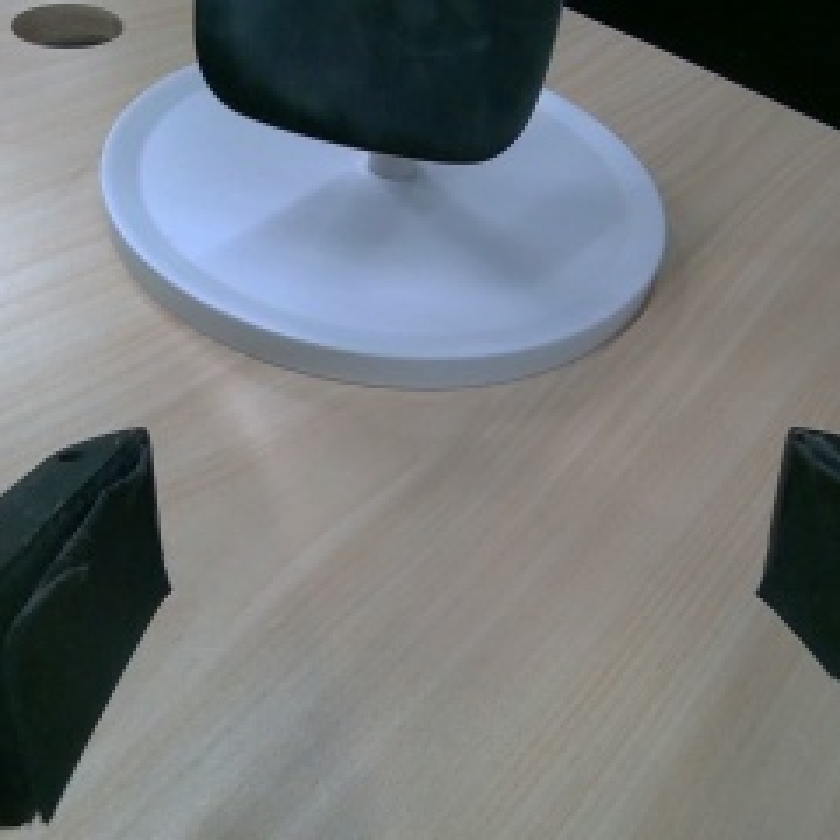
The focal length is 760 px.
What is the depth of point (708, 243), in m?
0.30
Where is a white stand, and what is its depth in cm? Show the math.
Location: (379, 271)
Edges: (109, 214), (661, 252)
Span in pixels = √((661 − 109)² + (252 − 214)²) = 553 px
Actual span ≈ 18.9 cm
Distance from the camera = focal length × actual span / span in pixels = 760 × 18.9 / 553 = 26.0 cm
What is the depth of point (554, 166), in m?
0.30
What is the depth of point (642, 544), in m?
0.20
